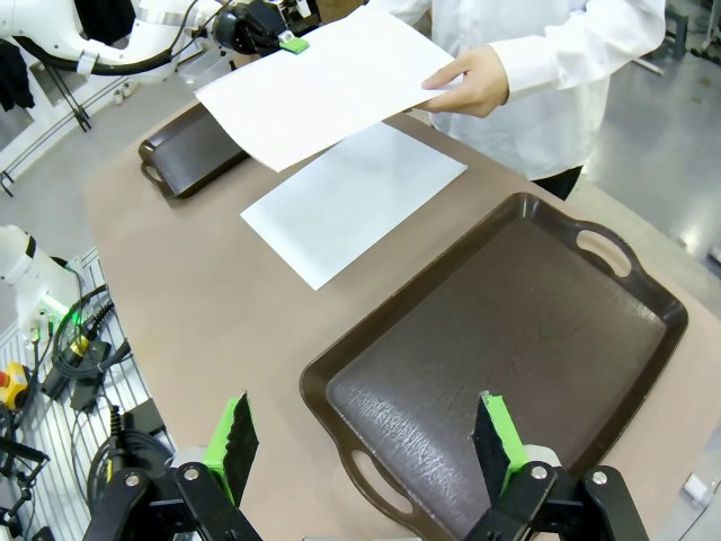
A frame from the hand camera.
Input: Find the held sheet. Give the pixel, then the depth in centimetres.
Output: <321, 79>, 45 centimeters
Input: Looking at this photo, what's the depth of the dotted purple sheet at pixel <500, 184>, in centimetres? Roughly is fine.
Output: I don't see the dotted purple sheet anywhere in the frame.
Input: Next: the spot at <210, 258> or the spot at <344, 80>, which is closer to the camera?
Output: The spot at <344, 80>.
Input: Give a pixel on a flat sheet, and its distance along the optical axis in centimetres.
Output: <352, 197>, 60 centimeters
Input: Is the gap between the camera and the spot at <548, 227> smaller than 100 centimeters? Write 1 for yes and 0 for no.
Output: 1
